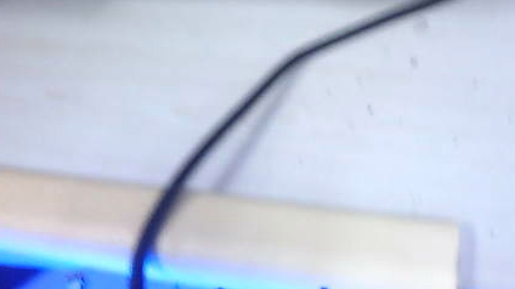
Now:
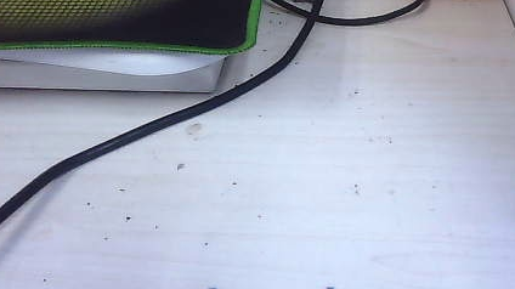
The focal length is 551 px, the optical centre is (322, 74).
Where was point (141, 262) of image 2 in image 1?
[390, 153]
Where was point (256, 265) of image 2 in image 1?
[511, 168]
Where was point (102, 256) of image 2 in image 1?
[350, 144]
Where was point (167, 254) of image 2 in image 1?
[414, 148]
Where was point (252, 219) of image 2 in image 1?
[498, 121]
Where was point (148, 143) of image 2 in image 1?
[377, 37]
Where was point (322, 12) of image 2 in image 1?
out of view
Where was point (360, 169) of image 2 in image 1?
out of view
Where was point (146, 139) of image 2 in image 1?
[373, 32]
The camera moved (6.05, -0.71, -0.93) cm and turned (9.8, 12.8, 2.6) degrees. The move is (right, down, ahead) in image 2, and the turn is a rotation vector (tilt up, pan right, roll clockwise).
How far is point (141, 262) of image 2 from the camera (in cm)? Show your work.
In image 1: (390, 153)
Lens distortion: small
Without the rotation = (390, 153) rotated by (-9.8, -12.8, -2.6) degrees = (272, 252)
Parallax in x = 272 - 141 = 131 px
Pixels from centre = 272 - 322 = -50 px
Depth = (focal length × move right - pixels from centre × move ahead) / parallax = (551 × 6.05 - (-50) × (-0.93)) / 131 = (3333.55 - 46.5) / 131 = 3287.05 / 131 = 25.1 cm
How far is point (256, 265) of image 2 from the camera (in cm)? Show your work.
In image 1: (511, 168)
Lens distortion: small
Without the rotation = (511, 168) rotated by (-9.8, -12.8, -2.6) degrees = (392, 256)
Parallax in x = 392 - 256 = 136 px
Pixels from centre = 392 - 322 = 70 px
Depth = (focal length × move right - pixels from centre × move ahead) / parallax = (551 × 6.05 - 70 × (-0.93)) / 136 = (3333.55 - (-65.1)) / 136 = 3398.65 / 136 = 25.0 cm
